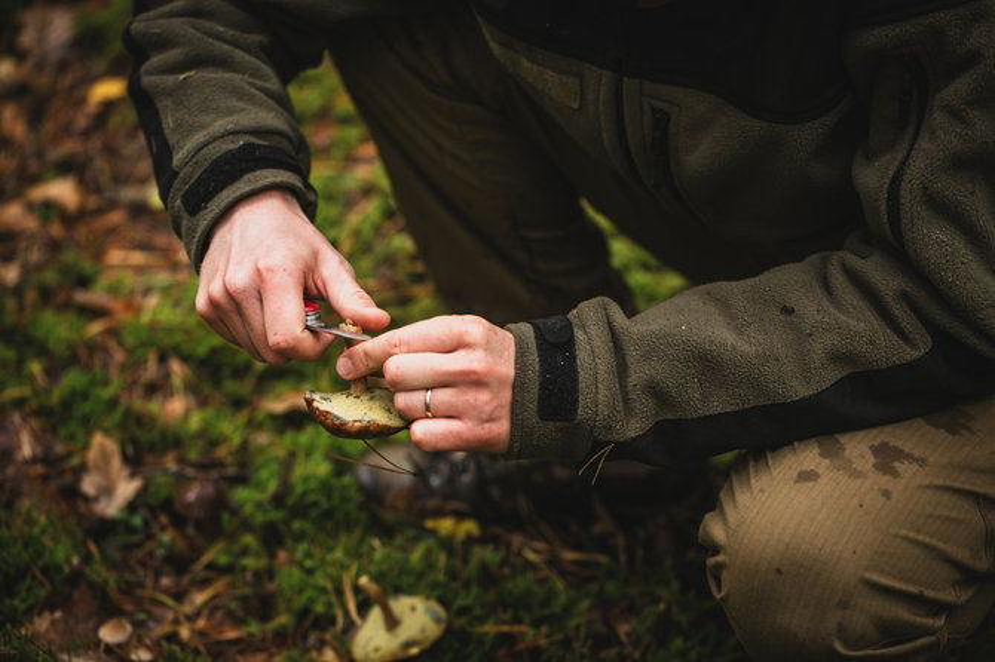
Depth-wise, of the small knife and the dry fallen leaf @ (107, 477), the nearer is the small knife.
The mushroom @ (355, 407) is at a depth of 0.589 m.
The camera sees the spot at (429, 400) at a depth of 0.554 m.
